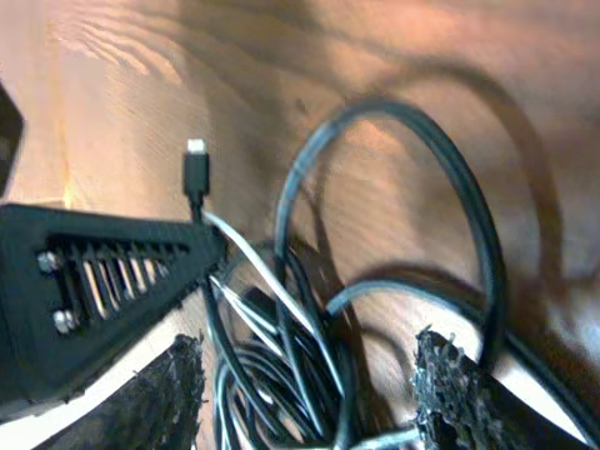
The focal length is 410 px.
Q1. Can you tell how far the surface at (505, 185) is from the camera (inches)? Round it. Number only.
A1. 4

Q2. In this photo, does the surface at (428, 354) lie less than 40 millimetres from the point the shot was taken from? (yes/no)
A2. no

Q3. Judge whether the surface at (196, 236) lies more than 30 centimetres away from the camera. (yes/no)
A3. no

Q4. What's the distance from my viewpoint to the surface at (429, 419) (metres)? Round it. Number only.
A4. 0.08

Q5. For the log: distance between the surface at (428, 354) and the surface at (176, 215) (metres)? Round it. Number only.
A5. 0.22

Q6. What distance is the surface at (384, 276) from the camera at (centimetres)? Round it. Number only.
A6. 13

